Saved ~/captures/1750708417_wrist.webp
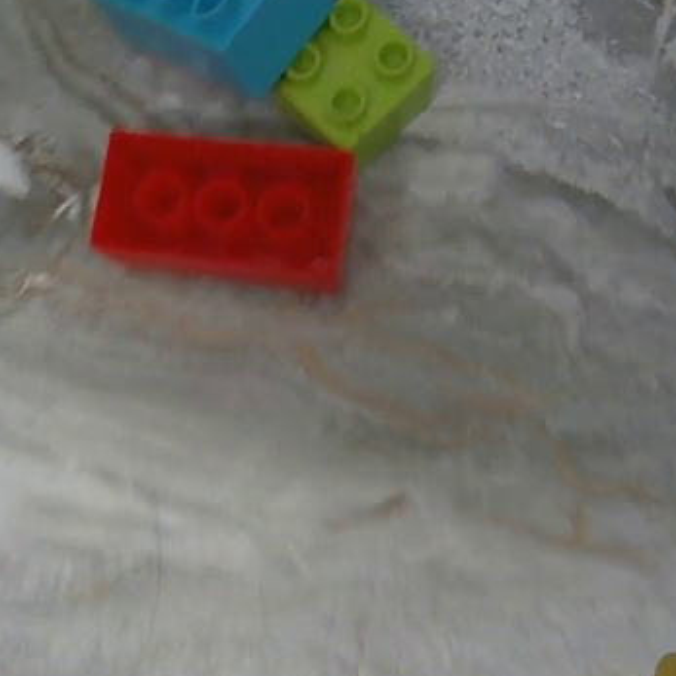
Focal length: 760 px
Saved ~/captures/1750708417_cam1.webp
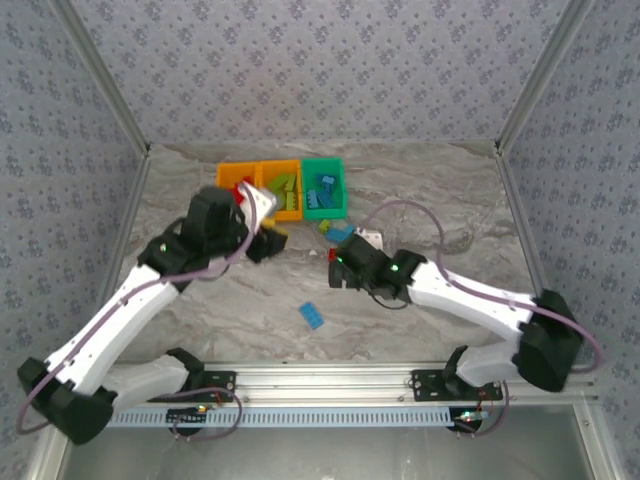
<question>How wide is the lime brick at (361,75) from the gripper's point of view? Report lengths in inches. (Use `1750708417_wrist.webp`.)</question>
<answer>~1.3in</answer>
